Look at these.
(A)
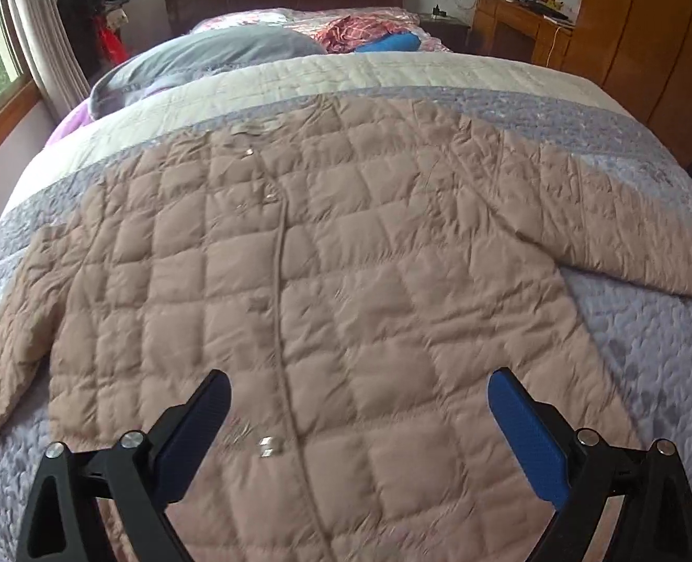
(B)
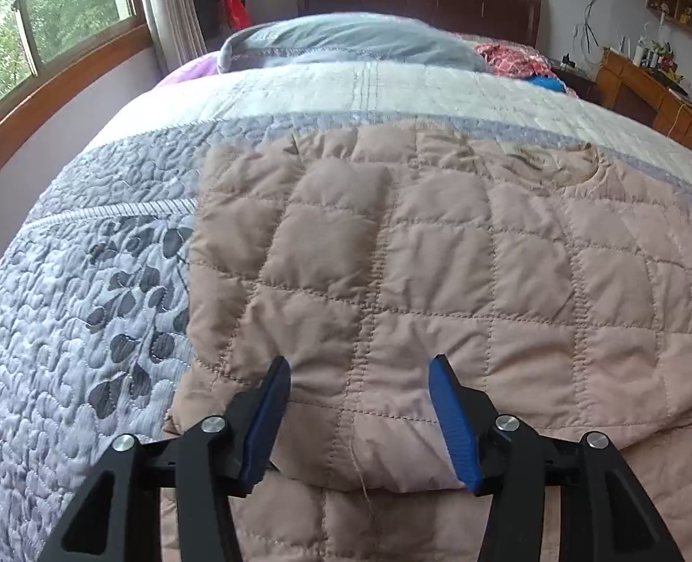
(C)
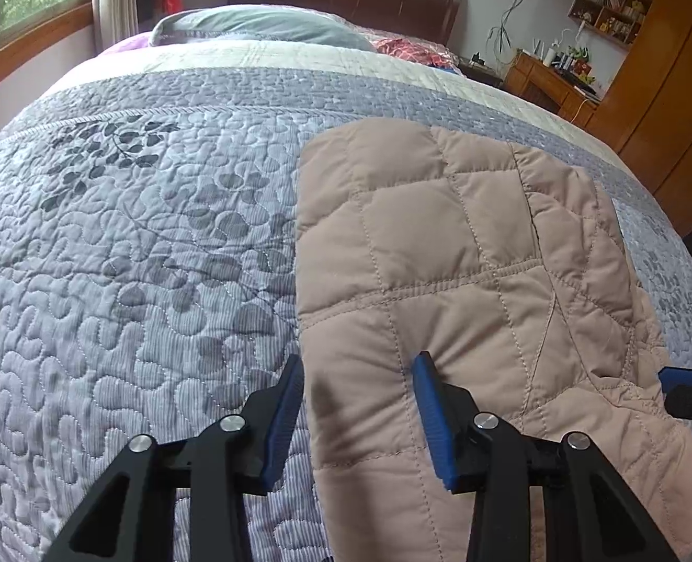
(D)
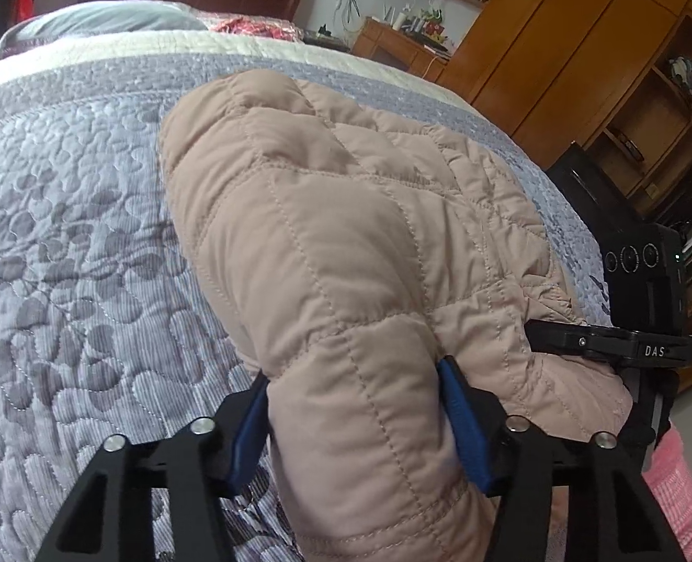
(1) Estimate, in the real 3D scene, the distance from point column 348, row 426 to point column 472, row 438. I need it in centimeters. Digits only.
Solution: 3.5
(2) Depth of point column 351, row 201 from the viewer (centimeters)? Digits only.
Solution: 11.9
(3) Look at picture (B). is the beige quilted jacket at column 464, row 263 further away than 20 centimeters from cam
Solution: no
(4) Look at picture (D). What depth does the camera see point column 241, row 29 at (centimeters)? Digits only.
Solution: 110.9
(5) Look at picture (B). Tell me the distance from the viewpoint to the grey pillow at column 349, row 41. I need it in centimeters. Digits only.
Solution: 59.5
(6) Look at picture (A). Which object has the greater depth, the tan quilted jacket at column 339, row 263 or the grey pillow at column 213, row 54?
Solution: grey pillow
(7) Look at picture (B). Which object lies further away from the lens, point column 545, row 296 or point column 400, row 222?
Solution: point column 400, row 222
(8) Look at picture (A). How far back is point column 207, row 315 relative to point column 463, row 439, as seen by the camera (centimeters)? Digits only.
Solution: 4.7
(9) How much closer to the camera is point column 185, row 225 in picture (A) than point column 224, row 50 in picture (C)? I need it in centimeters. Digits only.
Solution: 18.5
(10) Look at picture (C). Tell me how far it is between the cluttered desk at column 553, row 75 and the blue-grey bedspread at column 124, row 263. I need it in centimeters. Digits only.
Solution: 275.1
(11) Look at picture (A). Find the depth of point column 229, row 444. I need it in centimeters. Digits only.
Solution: 17.1
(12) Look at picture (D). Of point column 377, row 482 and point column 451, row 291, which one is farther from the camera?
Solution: point column 451, row 291
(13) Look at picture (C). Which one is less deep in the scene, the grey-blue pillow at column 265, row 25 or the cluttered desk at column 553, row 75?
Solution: grey-blue pillow
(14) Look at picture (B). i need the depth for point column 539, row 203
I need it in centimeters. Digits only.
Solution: 16.9
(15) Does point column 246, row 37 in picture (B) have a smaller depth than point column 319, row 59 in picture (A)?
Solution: no
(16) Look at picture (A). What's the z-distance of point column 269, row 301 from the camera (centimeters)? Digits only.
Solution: 22.3
